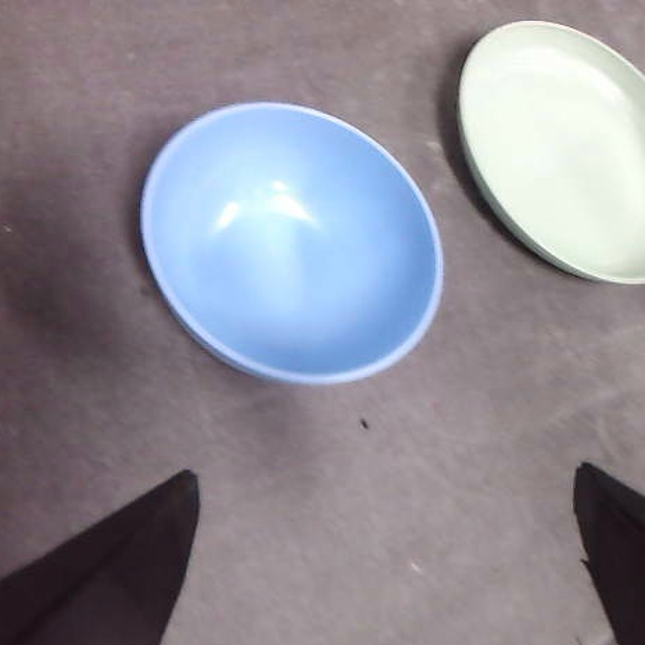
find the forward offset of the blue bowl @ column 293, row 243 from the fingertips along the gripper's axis approximately 221 mm
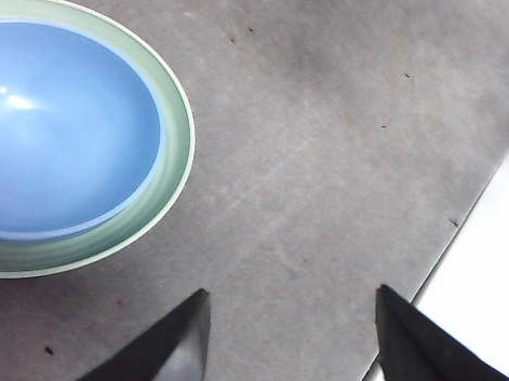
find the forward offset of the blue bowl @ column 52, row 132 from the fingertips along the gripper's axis approximately 204 mm
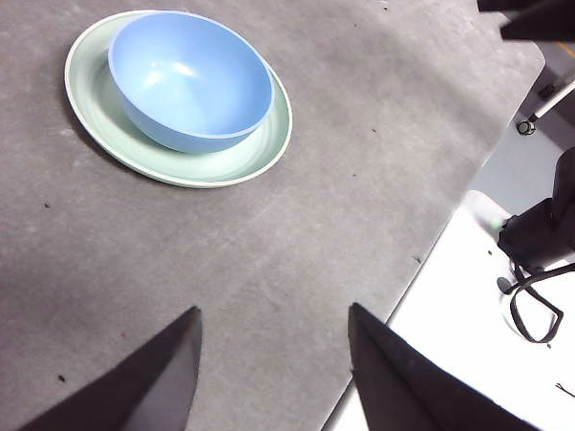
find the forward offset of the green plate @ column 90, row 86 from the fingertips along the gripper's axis approximately 278 mm
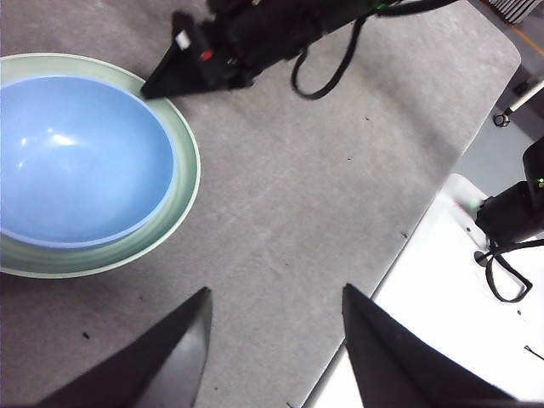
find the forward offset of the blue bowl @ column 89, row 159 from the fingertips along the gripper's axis approximately 206 mm
